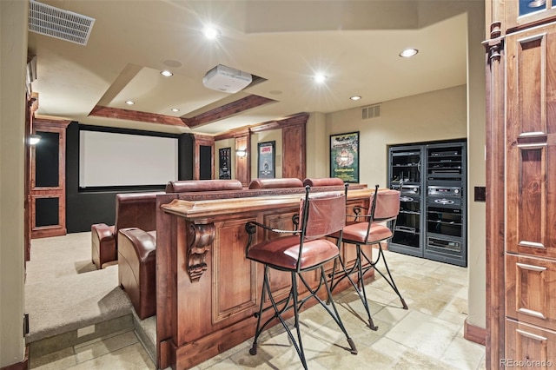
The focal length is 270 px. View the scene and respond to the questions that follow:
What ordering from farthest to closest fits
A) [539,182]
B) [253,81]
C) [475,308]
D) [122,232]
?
[253,81] → [122,232] → [475,308] → [539,182]

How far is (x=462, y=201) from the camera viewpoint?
12.4ft

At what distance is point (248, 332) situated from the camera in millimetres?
2057

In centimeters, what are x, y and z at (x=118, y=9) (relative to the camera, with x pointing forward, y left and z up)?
(204, 120, 132)

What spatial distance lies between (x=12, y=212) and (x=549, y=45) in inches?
111

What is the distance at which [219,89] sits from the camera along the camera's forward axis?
3.58m

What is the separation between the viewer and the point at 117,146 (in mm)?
6793

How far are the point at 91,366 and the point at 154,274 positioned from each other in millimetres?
637

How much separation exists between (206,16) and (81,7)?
901 millimetres

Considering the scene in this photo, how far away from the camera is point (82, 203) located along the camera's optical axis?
6090 millimetres

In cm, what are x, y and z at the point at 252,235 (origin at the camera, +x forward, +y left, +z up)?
(208, 20, -39)

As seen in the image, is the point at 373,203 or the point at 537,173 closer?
the point at 537,173

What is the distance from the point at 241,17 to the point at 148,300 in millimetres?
2432

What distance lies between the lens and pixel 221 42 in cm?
259

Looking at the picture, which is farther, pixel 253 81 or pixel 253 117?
pixel 253 117

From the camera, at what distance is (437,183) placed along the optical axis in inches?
158

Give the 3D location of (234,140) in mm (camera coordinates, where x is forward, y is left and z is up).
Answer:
(7676, 1240, 1264)

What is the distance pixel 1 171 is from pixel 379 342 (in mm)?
2655

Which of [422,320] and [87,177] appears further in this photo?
[87,177]

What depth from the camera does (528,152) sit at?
127cm

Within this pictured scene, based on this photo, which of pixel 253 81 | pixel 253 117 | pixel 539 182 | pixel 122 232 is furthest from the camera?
pixel 253 117

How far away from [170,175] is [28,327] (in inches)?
247

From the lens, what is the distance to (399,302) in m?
2.67
